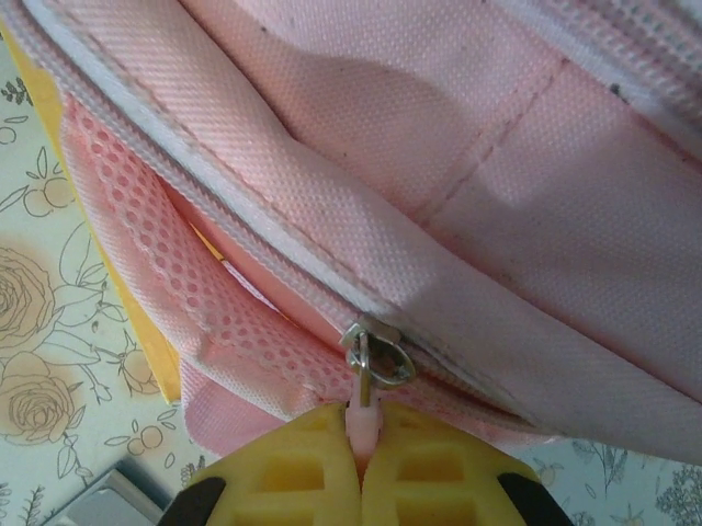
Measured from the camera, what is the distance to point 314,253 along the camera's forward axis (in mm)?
86

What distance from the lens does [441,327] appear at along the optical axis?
0.289ft

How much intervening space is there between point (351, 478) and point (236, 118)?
0.07 m

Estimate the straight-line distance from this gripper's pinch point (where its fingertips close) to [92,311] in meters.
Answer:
0.12

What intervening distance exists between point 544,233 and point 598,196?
13 millimetres

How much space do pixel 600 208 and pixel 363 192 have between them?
49mm

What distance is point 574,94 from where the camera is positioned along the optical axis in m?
0.09

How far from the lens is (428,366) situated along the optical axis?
0.09m

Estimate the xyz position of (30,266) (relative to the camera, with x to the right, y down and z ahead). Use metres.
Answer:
(-0.115, 0.001, 0.150)

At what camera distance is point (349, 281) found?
0.09m

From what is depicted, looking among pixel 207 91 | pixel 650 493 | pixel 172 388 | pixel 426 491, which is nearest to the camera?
pixel 426 491

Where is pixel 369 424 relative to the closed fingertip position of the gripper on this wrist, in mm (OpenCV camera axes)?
(1, -7, -17)

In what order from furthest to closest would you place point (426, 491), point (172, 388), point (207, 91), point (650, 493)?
point (650, 493)
point (172, 388)
point (207, 91)
point (426, 491)

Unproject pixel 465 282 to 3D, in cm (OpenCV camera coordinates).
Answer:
(2.3, 0.4, 8.8)

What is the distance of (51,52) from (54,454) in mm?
143

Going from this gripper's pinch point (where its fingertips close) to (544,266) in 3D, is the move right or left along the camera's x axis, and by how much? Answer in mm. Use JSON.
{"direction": "right", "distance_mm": 40}

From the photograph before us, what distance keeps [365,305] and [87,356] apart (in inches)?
4.92

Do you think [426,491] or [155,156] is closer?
[426,491]

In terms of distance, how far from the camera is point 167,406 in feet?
0.54

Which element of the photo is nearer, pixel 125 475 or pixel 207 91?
pixel 207 91

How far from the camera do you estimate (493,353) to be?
9.0cm

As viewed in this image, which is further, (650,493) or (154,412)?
(650,493)

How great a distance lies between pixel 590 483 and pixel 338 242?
22.3 cm

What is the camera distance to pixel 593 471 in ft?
0.73

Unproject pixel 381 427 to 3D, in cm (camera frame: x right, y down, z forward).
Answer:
(0.5, 3.0, 7.8)

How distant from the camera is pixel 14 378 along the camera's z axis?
151 mm

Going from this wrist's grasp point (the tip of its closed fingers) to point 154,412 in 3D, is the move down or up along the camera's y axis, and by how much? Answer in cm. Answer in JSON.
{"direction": "down", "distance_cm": 2.2}
